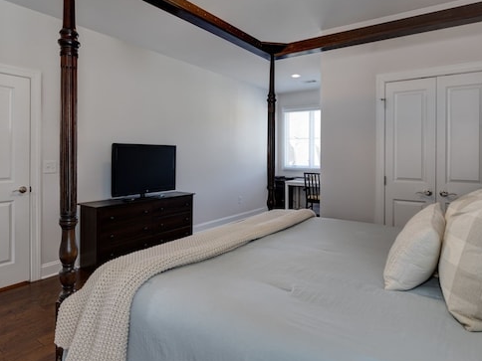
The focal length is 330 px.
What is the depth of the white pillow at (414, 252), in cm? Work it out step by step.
Edge pixels: (429, 204), (407, 290)
Physical span ≈ 33.0 cm
Span in pixels = sqrt((429 - 407)^2 + (290 - 204)^2) = 89 px
Distance = focal length * physical span / span in pixels = 330 * 33.0 / 89 = 122.4 cm
